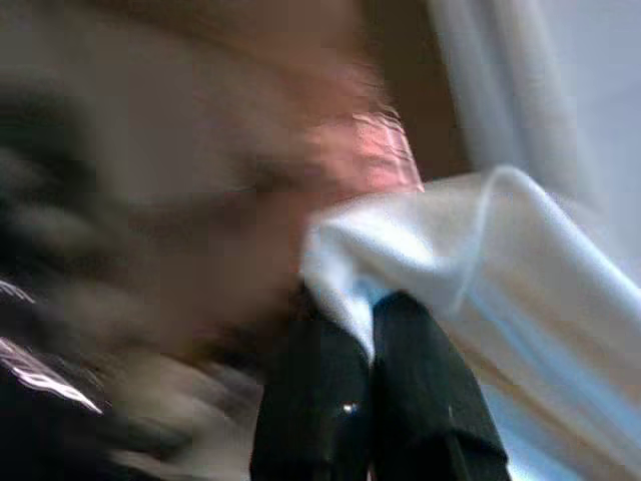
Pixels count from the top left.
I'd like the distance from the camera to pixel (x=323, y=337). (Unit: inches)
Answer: 2.5 inches
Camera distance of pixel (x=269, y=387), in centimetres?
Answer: 6.2 centimetres
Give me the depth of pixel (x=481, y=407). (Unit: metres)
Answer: 0.064 metres
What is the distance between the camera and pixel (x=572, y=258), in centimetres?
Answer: 8.1 centimetres
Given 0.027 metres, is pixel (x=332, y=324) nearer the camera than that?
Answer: No
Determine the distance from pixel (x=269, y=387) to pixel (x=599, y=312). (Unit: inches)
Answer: 2.7 inches
